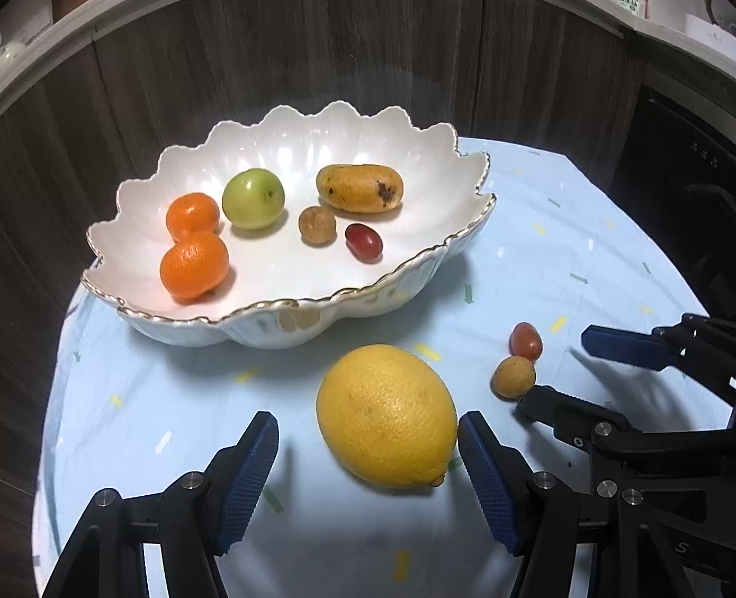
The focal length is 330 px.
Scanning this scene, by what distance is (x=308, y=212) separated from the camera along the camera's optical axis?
0.715 feet

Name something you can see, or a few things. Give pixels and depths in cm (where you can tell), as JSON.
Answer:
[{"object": "spotted yellow mango", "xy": [360, 188], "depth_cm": 22.8}, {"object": "white scalloped bowl", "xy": [424, 274]}, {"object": "green apple", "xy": [254, 199], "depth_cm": 21.8}, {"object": "big yellow lemon", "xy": [386, 414], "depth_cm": 10.5}]

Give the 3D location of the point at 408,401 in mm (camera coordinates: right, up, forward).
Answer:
(14, -35, 108)

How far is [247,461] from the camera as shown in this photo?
0.274ft

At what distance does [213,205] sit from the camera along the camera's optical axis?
232mm

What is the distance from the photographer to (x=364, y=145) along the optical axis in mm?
290

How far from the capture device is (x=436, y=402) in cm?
11.1

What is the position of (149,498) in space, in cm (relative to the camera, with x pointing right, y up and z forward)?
(-6.3, -5.5, 6.4)

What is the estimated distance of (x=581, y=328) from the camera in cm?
18.2

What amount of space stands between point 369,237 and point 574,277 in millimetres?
158

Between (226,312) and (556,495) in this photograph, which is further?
(226,312)

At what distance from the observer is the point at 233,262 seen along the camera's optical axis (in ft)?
0.725

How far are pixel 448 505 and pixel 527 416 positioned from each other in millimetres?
60

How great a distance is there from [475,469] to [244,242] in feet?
0.714

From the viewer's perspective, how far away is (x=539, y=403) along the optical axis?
5.06 inches

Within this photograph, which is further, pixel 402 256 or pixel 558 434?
pixel 402 256

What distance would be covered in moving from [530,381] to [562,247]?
0.148 metres

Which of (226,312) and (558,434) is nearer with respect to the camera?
(558,434)
